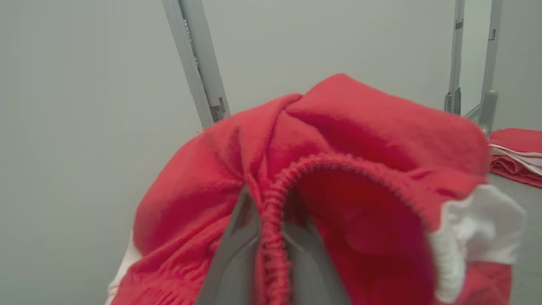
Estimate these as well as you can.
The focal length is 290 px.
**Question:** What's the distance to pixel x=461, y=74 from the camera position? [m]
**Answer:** ~1.206 metres

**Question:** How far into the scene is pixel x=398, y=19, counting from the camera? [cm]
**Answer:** ~90.7 centimetres

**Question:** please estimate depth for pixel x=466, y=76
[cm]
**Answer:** ~119.8 centimetres

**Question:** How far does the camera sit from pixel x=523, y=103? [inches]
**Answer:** ~38.9 inches

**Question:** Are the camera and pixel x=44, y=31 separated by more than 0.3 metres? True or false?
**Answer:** true

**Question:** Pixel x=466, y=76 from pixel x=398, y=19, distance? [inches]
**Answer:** ~20.2 inches

